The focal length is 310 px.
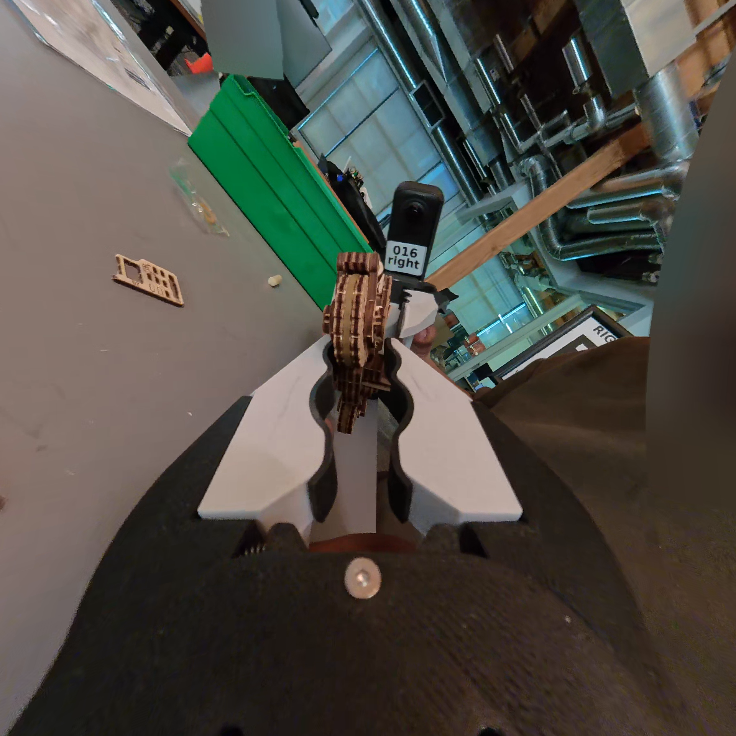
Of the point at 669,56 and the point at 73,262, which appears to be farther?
the point at 669,56

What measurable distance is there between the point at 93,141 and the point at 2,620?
28.7 cm

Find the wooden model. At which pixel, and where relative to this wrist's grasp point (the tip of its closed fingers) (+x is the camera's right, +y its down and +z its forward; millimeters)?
(356,338), offset (-4, 4, -42)

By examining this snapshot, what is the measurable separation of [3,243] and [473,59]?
4950mm

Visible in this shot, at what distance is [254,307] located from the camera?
0.919 ft

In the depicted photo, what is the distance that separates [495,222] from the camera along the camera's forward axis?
4907 mm

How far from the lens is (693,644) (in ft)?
0.441

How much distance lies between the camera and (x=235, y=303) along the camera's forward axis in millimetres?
256

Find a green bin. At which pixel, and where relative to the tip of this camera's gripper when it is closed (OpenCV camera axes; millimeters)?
(263, 191), offset (-132, -208, 237)

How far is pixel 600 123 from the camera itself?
228.1cm

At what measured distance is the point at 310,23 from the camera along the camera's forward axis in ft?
14.204

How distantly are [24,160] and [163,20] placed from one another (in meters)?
3.042

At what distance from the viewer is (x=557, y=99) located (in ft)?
10.526

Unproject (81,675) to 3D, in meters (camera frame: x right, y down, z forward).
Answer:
(-0.040, 0.043, 0.043)

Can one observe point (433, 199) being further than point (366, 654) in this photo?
Yes

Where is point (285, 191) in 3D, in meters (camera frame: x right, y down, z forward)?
(-0.103, -0.220, 0.386)

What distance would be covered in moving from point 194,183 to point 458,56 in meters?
5.031

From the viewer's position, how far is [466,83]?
4.062 metres
